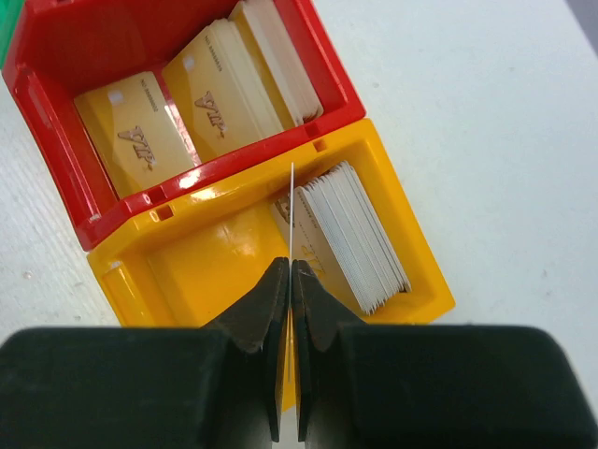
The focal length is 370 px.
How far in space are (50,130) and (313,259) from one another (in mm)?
174

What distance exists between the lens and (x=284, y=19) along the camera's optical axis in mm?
227

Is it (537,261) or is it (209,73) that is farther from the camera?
(537,261)

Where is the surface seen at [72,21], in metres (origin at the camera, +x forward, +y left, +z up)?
(0.192, 0.119, 0.106)

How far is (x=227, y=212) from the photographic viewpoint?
250mm

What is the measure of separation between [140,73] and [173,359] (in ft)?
0.896

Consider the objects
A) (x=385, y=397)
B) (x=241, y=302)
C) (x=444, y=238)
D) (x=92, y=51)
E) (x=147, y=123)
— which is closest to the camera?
(x=385, y=397)

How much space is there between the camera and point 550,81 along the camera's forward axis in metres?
0.331

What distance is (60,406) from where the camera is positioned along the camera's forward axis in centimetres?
3.0

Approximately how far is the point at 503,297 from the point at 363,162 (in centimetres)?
18.5

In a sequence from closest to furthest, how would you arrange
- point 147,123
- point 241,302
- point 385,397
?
point 385,397, point 241,302, point 147,123

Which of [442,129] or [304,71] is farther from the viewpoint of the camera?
[442,129]

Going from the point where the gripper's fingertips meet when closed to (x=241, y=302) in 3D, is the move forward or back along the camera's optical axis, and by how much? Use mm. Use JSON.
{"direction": "back", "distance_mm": 50}

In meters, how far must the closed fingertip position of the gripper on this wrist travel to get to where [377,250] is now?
0.091

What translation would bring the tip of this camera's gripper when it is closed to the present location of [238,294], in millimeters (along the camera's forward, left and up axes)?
(111, 38, -31)

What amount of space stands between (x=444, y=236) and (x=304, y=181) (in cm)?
13.7

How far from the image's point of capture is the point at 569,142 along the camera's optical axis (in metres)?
0.328

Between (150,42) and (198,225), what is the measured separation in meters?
0.122

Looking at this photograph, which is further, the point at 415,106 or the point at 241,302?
the point at 415,106

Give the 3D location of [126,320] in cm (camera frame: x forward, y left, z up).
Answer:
(21.2, 9.9, -5.6)

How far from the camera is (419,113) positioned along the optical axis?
11.93 inches

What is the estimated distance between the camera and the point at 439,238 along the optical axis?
295 mm

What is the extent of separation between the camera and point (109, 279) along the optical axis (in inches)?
8.23

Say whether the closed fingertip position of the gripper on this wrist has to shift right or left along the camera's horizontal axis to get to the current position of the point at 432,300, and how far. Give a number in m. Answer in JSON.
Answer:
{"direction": "right", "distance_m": 0.079}

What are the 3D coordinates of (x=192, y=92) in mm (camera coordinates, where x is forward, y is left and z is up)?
(251, 71, 90)

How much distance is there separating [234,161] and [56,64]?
0.416 feet

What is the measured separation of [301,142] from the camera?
0.653ft
